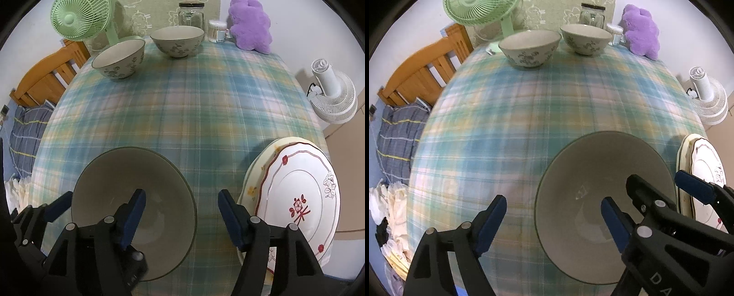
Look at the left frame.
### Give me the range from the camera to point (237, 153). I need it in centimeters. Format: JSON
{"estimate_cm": 19.1}

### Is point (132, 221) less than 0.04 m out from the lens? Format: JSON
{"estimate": false}

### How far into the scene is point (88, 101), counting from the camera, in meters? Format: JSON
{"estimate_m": 0.257}

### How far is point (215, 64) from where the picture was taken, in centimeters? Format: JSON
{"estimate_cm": 27.1}

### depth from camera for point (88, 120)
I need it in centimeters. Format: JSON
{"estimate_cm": 23.6}

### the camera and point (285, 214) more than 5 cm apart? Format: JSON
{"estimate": true}

